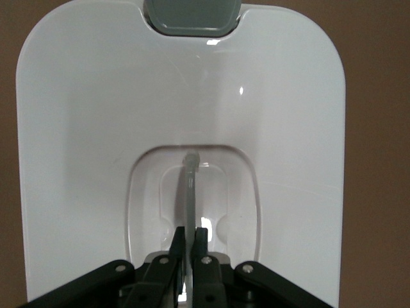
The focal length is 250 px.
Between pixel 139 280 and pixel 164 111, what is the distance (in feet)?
0.35

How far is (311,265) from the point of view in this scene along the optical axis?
181 mm

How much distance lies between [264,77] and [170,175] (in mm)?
95

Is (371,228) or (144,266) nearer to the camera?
(144,266)

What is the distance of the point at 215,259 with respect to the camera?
0.395 feet

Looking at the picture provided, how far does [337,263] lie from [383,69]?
0.952ft

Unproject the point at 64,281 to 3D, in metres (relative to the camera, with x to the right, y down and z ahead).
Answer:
(-0.098, 0.085, 0.168)

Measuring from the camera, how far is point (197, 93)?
17.2 centimetres

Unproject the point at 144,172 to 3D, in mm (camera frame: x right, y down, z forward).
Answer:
(-45, 12, 178)

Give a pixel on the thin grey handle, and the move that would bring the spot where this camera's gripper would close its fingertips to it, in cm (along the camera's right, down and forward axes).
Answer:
[190, 192], offset (-0.1, -3.8, 0.1)

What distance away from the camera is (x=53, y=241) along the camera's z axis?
168mm

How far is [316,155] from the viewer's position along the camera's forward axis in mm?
178

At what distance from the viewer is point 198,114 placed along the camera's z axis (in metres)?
0.17

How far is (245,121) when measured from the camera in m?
0.18

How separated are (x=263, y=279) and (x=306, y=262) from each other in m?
0.10

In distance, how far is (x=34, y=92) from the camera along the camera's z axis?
165 mm

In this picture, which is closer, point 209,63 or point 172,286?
point 172,286

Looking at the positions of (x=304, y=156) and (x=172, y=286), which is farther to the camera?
(x=304, y=156)
